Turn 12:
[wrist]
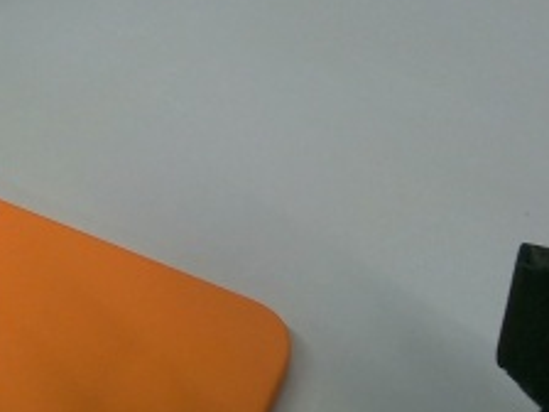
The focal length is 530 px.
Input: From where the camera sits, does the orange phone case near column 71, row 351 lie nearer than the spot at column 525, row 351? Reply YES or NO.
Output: NO
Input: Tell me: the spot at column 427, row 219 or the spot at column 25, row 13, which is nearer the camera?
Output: The closer one is the spot at column 427, row 219.
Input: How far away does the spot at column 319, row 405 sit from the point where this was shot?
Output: Roughly 5.6 in.
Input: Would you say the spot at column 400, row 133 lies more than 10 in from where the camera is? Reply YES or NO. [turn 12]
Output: NO
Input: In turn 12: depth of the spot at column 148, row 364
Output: About 5.3 in.
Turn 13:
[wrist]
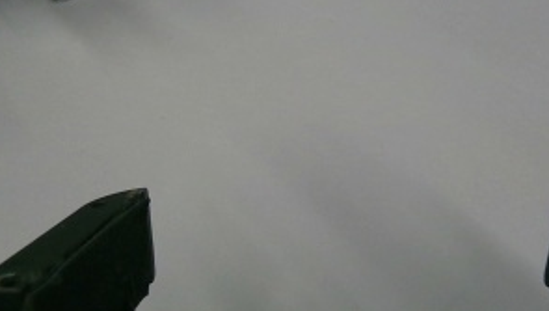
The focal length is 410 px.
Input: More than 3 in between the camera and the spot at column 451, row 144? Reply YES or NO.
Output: YES
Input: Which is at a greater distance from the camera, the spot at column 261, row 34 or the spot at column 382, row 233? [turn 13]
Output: The spot at column 261, row 34, I'd say.
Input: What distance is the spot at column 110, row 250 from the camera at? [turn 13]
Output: I'd say 3.0 in.
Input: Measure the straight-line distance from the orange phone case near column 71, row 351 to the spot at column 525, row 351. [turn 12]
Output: Approximately 4.1 in.
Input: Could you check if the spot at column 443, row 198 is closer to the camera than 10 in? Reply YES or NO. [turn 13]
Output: YES
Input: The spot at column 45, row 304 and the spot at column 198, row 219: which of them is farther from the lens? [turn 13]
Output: Farther: the spot at column 198, row 219
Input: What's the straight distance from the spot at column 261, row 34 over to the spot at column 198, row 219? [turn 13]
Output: Approximately 5.3 in.
